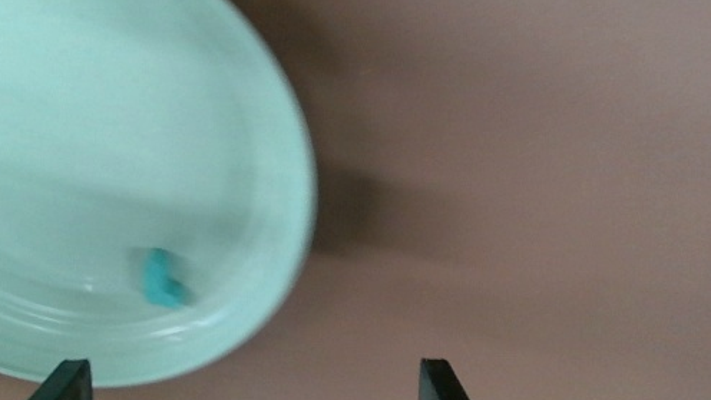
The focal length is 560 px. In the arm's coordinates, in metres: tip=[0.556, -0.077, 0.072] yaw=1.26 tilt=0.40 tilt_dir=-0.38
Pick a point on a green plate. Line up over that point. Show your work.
Green plate: pixel (2, 98)
Where the gripper would land: (269, 247)
Error right in the picture ≈ -0.100 m
Error up in the picture ≈ 0.057 m
Picture right, in the arm's axes = (cos(yaw), sin(yaw)) = (cos(1.26), sin(1.26)) = (0.306, 0.952)
Picture up, in the arm's axes = (-sin(yaw), cos(yaw)) = (-0.952, 0.306)
Move = error right × picture right + error up × picture up = -0.100 × (0.306, 0.952) + 0.057 × (-0.952, 0.306) = (-0.085, -0.078) m
Goal = tip + move = (0.556, -0.077) + (-0.085, -0.078) = (0.471, -0.155) m
Length of the move = √((-0.085)² + (-0.078)²) = 0.115 m
Lined up to begin with (within 0.02 m)? 0.115 ≥ 0.02, so no
